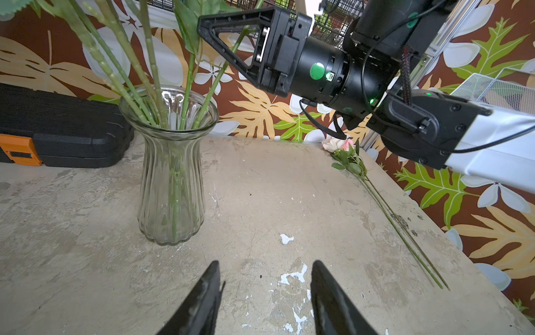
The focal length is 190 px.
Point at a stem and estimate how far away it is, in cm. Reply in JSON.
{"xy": [404, 227], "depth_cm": 52.9}
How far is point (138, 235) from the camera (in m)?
0.302
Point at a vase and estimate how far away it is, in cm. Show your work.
Position in the image: (171, 203)
Edge pixels: (164, 86), (189, 238)
Span in the image = √((189 - 164)² + (238 - 86)²) = 154 px
Actual span ≈ 22.2 cm
Depth = focal length · actual span / span in the image = 190 · 22.2 / 154 = 27.4 cm
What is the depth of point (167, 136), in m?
0.181
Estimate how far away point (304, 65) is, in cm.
18.6
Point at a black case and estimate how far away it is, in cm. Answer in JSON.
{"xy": [80, 133], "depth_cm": 32.5}
